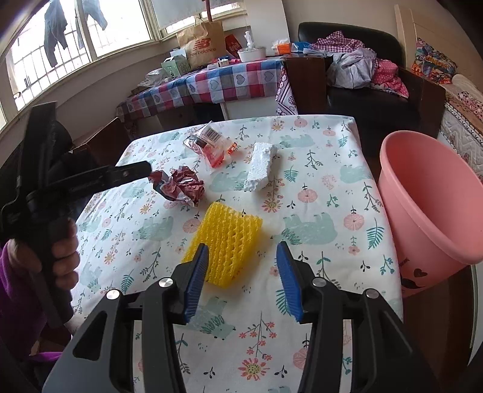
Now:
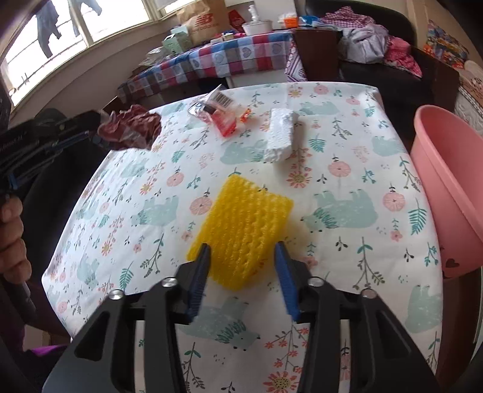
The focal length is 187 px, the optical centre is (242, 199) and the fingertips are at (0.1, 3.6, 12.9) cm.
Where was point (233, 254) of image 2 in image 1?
[215, 262]
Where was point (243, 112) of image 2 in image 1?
[230, 145]
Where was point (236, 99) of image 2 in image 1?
[225, 132]
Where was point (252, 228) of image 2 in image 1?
[232, 242]
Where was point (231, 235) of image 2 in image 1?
[216, 247]
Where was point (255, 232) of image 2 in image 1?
[235, 245]
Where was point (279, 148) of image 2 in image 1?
[256, 180]
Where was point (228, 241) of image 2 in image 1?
[214, 251]
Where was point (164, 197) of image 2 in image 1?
[161, 217]
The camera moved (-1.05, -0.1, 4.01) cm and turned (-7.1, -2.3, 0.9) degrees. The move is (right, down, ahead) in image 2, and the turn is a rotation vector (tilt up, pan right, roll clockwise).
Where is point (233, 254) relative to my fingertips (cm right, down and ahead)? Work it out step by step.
Same point in image 1: (215, 262)
Lens distortion: too large to triangulate
Estimated depth ≈ 12.2 cm
Right of the camera = (x - centre x) * depth / focal length = (233 - 242) * 12.2 / 187 = -0.6 cm
Down from the camera = (y - centre y) * depth / focal length = (254 - 199) * 12.2 / 187 = 3.6 cm
Offset = (right, down, depth) - fingertips = (-0.6, 3.6, 12.2) - (0.1, 3.6, 12.9) = (-0.7, 0.0, -0.7) cm
Between the fingers? yes
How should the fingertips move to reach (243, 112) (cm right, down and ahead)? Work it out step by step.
Same point in image 1: (230, 145)
Lens distortion: small
Without the rotation = (230, 145) rotated by (7.1, 2.3, -0.9) degrees = (236, 119)
Parallax in x = 236 - 243 = -7 px, too small to triangulate
Estimated depth ≈ 23.0 cm
Right of the camera ≈ 0.1 cm
Down from the camera ≈ -11.6 cm
Offset = (right, down, depth) - fingertips = (0.1, -11.6, 23.0) - (0.1, 3.6, 12.9) = (0.0, -15.2, 10.1) cm
Between the fingers? no
